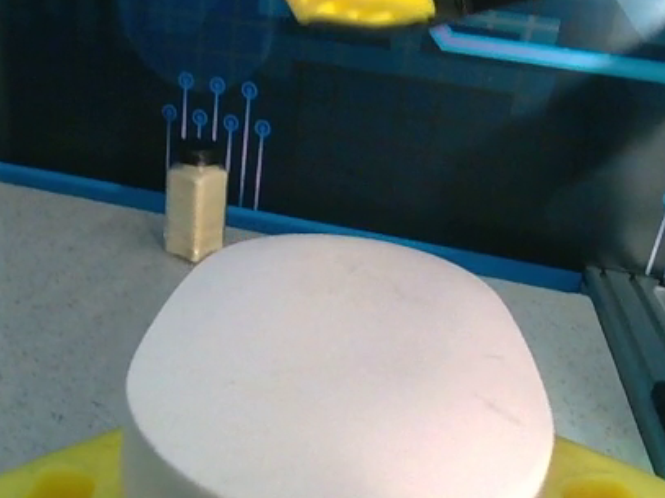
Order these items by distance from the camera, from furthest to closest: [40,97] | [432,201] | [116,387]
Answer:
[40,97]
[432,201]
[116,387]

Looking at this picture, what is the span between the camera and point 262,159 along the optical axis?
0.71 meters

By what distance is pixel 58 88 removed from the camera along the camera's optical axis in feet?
2.38

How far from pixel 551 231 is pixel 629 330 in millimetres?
149

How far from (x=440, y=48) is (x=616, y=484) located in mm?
602

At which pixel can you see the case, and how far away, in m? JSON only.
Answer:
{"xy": [339, 400], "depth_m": 0.054}

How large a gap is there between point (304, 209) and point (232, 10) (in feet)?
0.75

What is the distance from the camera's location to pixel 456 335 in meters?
0.07

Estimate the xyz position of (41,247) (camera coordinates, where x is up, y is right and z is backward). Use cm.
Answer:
(0.2, -26.4, -57.3)

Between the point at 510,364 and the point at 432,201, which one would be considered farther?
the point at 432,201

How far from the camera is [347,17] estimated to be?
17.2cm

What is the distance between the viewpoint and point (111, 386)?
412 mm

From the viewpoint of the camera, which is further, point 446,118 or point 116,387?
point 446,118

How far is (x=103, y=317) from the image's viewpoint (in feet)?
1.58

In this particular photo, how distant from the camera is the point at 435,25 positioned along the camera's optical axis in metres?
0.19

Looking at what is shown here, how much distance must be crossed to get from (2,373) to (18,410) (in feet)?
0.14

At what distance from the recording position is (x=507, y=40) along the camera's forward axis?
0.61 m

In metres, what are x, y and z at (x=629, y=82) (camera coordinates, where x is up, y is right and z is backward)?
(0.159, 0.283, -0.600)
